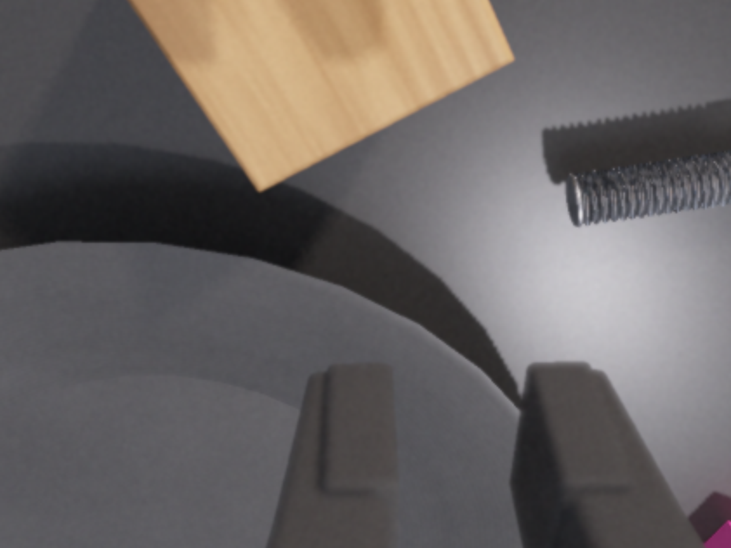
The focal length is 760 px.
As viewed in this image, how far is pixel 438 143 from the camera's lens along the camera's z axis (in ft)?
0.541

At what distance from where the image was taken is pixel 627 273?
184mm

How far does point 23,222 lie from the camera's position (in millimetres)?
173

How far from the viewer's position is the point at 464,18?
0.107 meters

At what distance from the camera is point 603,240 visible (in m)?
0.179

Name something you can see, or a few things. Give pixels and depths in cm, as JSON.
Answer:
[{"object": "plate", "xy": [131, 465], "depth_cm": 20.9}]

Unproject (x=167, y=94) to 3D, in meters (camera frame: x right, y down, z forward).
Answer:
(-0.041, -0.038, 0.158)

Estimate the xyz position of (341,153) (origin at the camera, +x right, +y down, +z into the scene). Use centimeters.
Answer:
(-0.5, -2.7, 16.6)

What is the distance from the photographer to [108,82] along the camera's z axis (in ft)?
0.513

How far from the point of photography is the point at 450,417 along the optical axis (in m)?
0.187

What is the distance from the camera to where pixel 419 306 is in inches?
7.39
